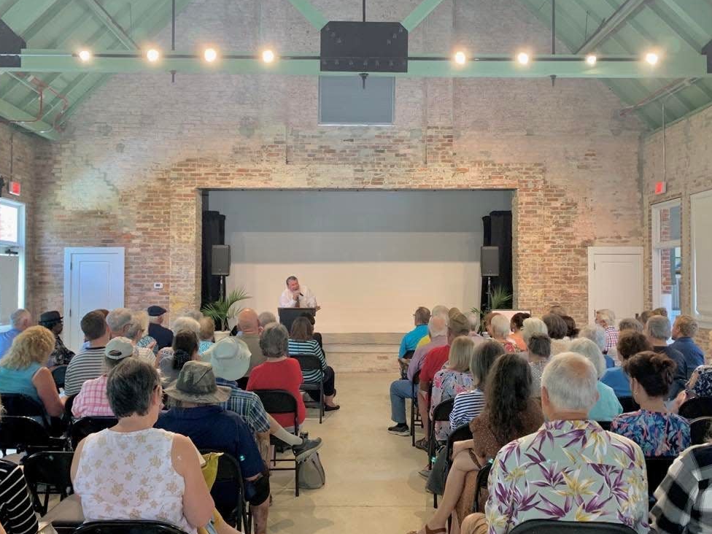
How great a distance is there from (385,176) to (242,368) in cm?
686

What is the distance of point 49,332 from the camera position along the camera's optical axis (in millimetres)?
4380

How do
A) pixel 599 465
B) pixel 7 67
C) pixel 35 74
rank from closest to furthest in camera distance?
pixel 599 465, pixel 7 67, pixel 35 74

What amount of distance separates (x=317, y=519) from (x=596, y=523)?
2520 mm

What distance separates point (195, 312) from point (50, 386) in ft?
10.2

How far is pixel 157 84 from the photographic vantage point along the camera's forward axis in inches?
405

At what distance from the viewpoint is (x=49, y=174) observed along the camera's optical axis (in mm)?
10194

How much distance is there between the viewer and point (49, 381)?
164 inches

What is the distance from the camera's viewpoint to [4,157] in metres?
9.17

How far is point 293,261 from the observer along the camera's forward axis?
40.9 feet

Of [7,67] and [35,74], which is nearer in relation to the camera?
[7,67]

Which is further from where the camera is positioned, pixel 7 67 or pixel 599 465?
pixel 7 67

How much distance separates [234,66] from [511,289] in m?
6.18

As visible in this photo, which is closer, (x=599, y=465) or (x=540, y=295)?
(x=599, y=465)

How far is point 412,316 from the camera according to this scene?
12.5 metres

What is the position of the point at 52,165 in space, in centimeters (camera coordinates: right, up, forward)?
(-480, 161, 1019)

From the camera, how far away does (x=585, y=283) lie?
1040 cm

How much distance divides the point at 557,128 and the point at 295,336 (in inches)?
244

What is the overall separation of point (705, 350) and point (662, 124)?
340 cm

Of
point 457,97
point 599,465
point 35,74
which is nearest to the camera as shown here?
point 599,465

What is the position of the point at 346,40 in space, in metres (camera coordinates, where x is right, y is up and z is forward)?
(-0.10, 2.40, 6.87)

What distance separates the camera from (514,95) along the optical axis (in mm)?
10416

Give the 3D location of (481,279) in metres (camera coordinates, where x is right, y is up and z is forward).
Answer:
(2.33, -0.22, 11.98)
